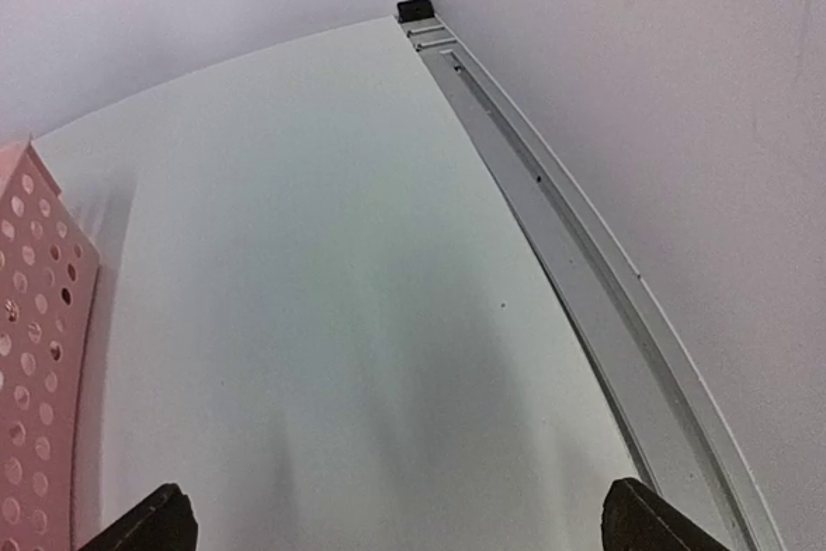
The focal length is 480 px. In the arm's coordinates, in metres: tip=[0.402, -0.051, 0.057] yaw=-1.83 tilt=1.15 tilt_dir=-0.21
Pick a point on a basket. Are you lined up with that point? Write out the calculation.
Basket: at (18, 329)
Going straight down, the gripper lands at: (421, 549)
Gap right in the picture ≈ -0.151 m
Gap up in the picture ≈ 0.059 m
Picture right, in the arm's axes = (cos(yaw), sin(yaw)) = (cos(-1.83), sin(-1.83)) = (-0.256, -0.967)
Picture up, in the arm's axes = (-sin(yaw), cos(yaw)) = (0.967, -0.256)
Move = gap right * picture right + gap up * picture up = -0.151 * (-0.256, -0.967) + 0.059 * (0.967, -0.256) = (0.096, 0.131) m
Goal = tip + move = (0.402, -0.051) + (0.096, 0.131) = (0.498, 0.080) m
Distance to move = sqrt(0.096^2 + 0.131^2) = 0.162 m
Lined up (within 0.02 m)? 0.162 >= 0.02, so no
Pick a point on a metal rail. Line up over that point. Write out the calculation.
Metal rail: at (594, 287)
Going straight down, the gripper lands at: (421, 549)
Gap right in the picture ≈ 0.084 m
Gap up in the picture ≈ 0.109 m
Picture right, in the arm's axes = (cos(yaw), sin(yaw)) = (cos(-1.83), sin(-1.83)) = (-0.256, -0.967)
Picture up, in the arm's axes = (-sin(yaw), cos(yaw)) = (0.967, -0.256)
Move = gap right * picture right + gap up * picture up = 0.084 * (-0.256, -0.967) + 0.109 * (0.967, -0.256) = (0.084, -0.109) m
Goal = tip + move = (0.402, -0.051) + (0.084, -0.109) = (0.486, -0.160) m
Distance to move = sqrt(0.084^2 + (-0.109)^2) = 0.138 m
Lined up already (within 0.02 m)? 0.138 >= 0.02, so no
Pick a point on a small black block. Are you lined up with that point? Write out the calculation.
Small black block: at (412, 7)
Going straight down, the gripper lands at: (421, 549)
Gap right in the picture ≈ 0.011 m
Gap up in the picture ≈ 0.419 m
Picture right, in the arm's axes = (cos(yaw), sin(yaw)) = (cos(-1.83), sin(-1.83)) = (-0.256, -0.967)
Picture up, in the arm's axes = (-sin(yaw), cos(yaw)) = (0.967, -0.256)
Move = gap right * picture right + gap up * picture up = 0.011 * (-0.256, -0.967) + 0.419 * (0.967, -0.256) = (0.402, -0.118) m
Goal = tip + move = (0.402, -0.051) + (0.402, -0.118) = (0.804, -0.169) m
Distance to move = sqrt(0.402^2 + (-0.118)^2) = 0.419 m
Lined up (within 0.02 m)? 0.419 >= 0.02, so no
